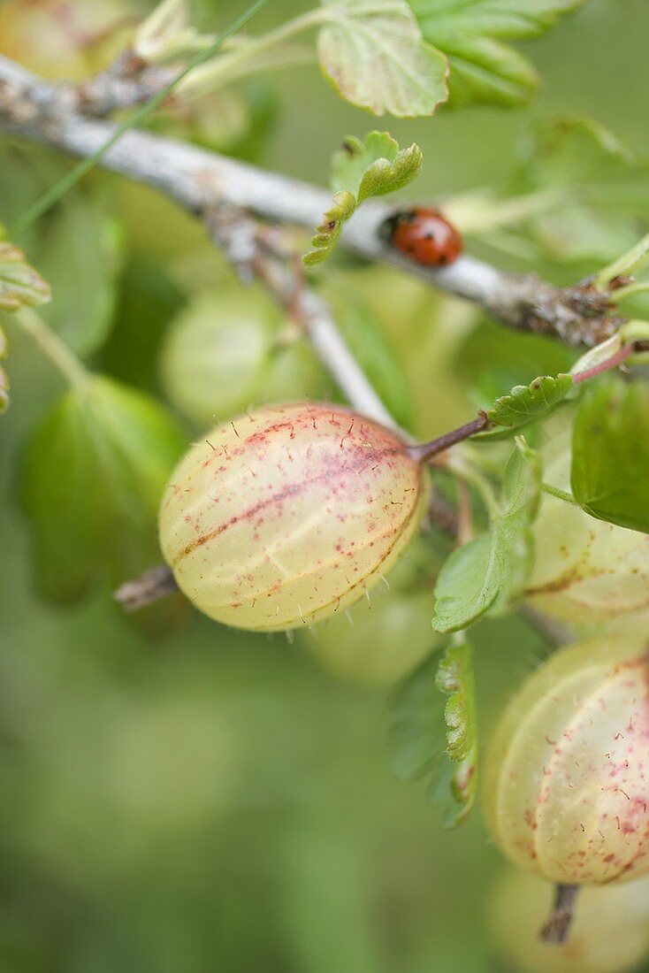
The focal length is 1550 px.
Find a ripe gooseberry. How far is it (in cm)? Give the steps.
Location: (288, 515)
Edges: (167, 563), (420, 463)
Apparent size = √((420 − 167)² + (563 − 463)²) = 272 px
Physical size ≈ 2.0 cm
Depth = focal length × physical size / apparent size = 1550 × 2.0 / 272 = 11.4 cm
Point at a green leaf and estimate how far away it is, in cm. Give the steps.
Location: (96, 486)
Edges: (69, 601), (119, 386)
Apparent size = √((119 − 69)² + (601 − 386)²) = 221 px
Physical size ≈ 2.2 cm
Depth = focal length × physical size / apparent size = 1550 × 2.2 / 221 = 15.4 cm
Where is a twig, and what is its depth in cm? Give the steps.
Location: (297, 300)
Edges: (221, 206), (404, 434)
Apparent size = √((404 − 221)² + (434 − 206)²) = 292 px
Physical size ≈ 2.8 cm
Depth = focal length × physical size / apparent size = 1550 × 2.8 / 292 = 14.9 cm
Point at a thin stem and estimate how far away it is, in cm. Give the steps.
Location: (248, 52)
Edges: (182, 94), (326, 10)
Apparent size = √((326 − 182)² + (94 − 10)²) = 167 px
Physical size ≈ 1.5 cm
Depth = focal length × physical size / apparent size = 1550 × 1.5 / 167 = 13.9 cm
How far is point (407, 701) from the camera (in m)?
0.14
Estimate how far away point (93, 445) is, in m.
0.15
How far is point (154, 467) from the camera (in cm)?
15.0
